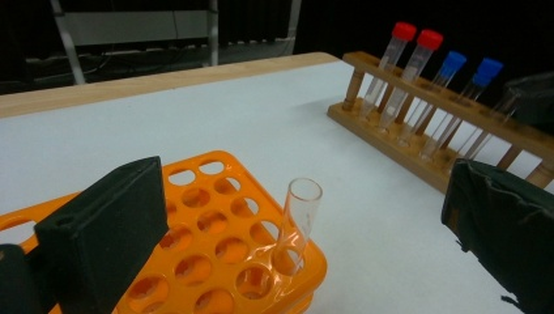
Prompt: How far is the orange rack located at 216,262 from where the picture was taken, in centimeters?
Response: Roughly 15.0 centimeters from the viewpoint.

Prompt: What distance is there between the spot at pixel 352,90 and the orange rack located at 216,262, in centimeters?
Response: About 28.2 centimeters.

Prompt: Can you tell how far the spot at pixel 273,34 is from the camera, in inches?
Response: Depth: 97.5 inches.

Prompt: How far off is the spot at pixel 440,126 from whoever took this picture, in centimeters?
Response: Maybe 29.3 centimeters.

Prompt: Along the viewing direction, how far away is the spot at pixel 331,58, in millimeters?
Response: Approximately 634 millimeters.

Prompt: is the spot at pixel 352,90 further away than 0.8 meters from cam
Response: No

